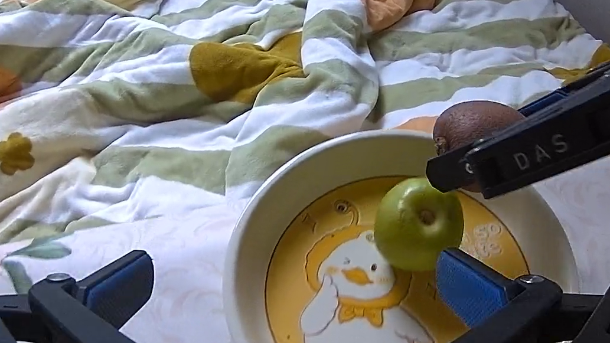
> For the log: distance between the white bowl seen at (339, 163) and the green apple seen at (417, 221)? Round it.
approximately 0.09 m
> What's the grasp width for the green apple seen at (417, 221)? Round it.
approximately 0.04 m
> Which is farther from the spot the photo was taken from, the brown kiwi or the white bowl?
the white bowl
